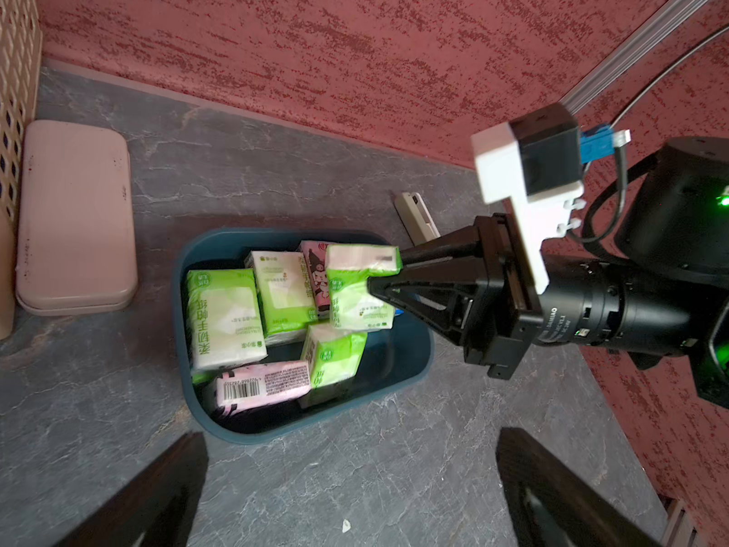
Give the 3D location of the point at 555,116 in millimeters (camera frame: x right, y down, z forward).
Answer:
(91, -70, 150)

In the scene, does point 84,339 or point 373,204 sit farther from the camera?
point 373,204

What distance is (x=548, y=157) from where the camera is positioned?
0.493ft

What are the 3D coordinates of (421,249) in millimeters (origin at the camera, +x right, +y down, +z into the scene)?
(42, -17, 229)

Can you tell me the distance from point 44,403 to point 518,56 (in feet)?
2.45

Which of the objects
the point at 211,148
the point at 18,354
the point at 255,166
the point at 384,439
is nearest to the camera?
the point at 18,354

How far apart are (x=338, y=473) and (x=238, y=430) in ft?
0.37

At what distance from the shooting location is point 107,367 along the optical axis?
0.751 feet

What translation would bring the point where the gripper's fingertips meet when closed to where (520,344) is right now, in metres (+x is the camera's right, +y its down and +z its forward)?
(0.096, -0.010, 0.092)

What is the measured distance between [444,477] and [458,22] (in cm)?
57.6

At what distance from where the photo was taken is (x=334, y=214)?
1.437ft

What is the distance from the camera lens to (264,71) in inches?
16.73

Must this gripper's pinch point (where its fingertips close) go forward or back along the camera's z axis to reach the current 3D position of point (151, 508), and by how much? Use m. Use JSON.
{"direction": "back", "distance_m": 0.027}

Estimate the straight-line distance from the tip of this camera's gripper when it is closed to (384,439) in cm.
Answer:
26.2

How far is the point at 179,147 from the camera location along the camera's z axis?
1.139 ft

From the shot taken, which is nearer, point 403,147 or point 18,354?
point 18,354

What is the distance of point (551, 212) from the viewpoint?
0.17m

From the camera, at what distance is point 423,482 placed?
0.33 metres

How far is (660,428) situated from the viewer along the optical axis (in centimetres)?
61.1

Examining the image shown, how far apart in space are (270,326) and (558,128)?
223 millimetres

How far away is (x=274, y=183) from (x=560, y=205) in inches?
13.14

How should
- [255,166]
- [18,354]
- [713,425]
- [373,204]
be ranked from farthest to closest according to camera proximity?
1. [713,425]
2. [373,204]
3. [255,166]
4. [18,354]

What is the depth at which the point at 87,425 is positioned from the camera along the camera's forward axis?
20.9 centimetres

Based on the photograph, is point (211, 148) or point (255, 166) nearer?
point (211, 148)

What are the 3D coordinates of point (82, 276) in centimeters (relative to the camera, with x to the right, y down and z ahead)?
(-21.0, 0.2, 22.1)

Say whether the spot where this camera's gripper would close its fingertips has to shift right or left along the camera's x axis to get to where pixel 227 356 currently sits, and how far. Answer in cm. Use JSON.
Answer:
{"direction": "left", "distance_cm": 9.8}

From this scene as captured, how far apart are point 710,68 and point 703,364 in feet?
2.13
